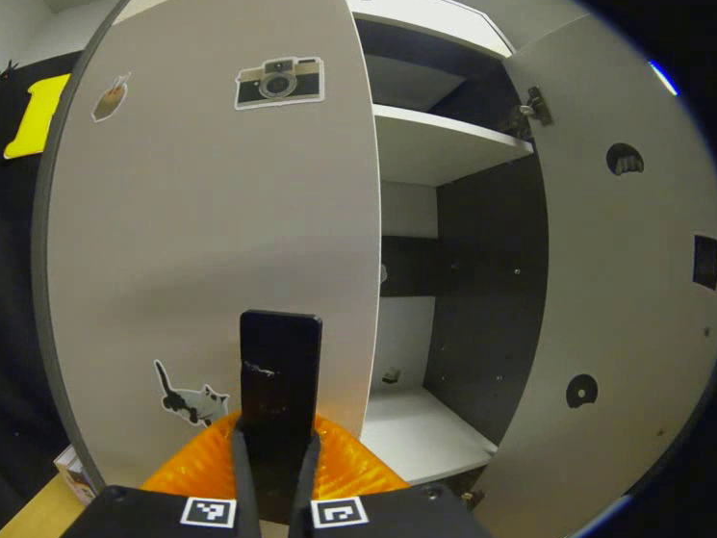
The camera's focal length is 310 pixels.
I'm trying to figure out if pixel (428, 497) or pixel (157, 88) is closer to the camera. Which?
A. pixel (157, 88)
B. pixel (428, 497)
=> B
I'm trying to figure out if pixel (229, 110) or pixel (277, 483) is closer to the camera. Which?
A. pixel (277, 483)
B. pixel (229, 110)
=> A
How far does pixel (332, 313) lie from the point of view of this shot?
A. 0.145 m
B. 0.288 m
C. 0.073 m
D. 0.575 m
=> A
How far from the camera would you say pixel (303, 236) is?
A. 0.143 m
B. 0.100 m
=> A
What's the distance from my viewpoint to pixel (102, 393)?
A. 0.114 m
B. 0.181 m
=> A
